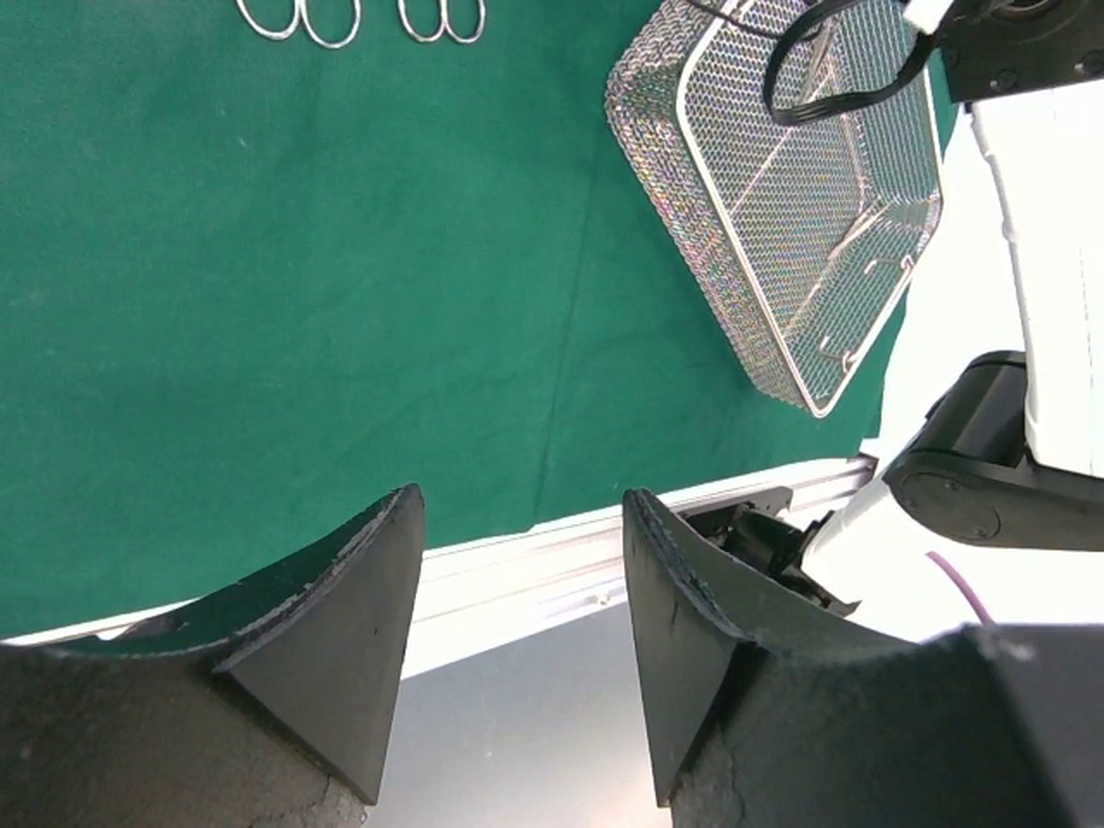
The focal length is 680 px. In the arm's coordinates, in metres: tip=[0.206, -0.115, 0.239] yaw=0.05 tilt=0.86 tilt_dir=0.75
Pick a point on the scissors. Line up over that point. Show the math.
Scissors: pixel (335, 43)
Spot straight below the gripper: (218, 320)
Offset right in the picture ≈ 0.067 m
Offset up in the picture ≈ 0.118 m
Picture right, in the arm's axes = (cos(yaw), sin(yaw)) = (cos(0.05), sin(0.05)) = (0.999, 0.050)
Picture up, in the arm's axes = (-sin(yaw), cos(yaw)) = (-0.050, 0.999)
Move = offset right × picture right + offset up × picture up = 0.067 × (0.999, 0.050) + 0.118 × (-0.050, 0.999) = (0.061, 0.121) m
New position = tip + move = (0.206, -0.115) + (0.061, 0.121) = (0.267, 0.006) m
Length of the move = √(0.061² + 0.121²) = 0.136 m
Lined up to begin with (within 0.02 m)? 0.136 ≥ 0.02, so no
